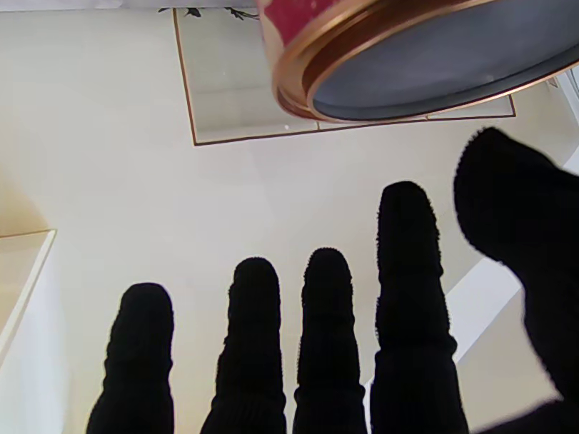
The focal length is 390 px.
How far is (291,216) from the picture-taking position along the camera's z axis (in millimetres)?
374

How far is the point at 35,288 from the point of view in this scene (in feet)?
1.122

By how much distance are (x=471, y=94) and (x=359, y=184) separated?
245mm

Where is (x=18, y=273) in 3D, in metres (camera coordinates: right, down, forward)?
(-0.216, 0.046, 0.342)

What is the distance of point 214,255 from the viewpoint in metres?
0.362

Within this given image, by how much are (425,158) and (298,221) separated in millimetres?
150

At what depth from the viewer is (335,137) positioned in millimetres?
388

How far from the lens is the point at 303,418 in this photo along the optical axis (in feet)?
0.395

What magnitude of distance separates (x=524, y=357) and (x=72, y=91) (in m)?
0.495

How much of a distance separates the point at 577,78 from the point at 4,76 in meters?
0.663

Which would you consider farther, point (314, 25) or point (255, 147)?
point (255, 147)

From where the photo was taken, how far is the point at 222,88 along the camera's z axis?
378mm

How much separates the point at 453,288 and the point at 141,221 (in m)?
0.300

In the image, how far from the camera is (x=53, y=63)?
0.365m

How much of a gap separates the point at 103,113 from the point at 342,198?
0.225 m

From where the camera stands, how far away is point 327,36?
0.086 m

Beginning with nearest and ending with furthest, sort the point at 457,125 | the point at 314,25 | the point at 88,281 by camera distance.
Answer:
the point at 314,25
the point at 88,281
the point at 457,125

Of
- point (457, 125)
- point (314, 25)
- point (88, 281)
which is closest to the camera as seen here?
point (314, 25)

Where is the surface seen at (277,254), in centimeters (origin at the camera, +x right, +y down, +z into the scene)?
(-1.0, 3.5, 36.7)

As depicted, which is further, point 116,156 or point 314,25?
point 116,156

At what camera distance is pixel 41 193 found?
0.353m

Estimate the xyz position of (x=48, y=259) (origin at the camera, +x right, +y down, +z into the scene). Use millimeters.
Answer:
(-196, 35, 347)
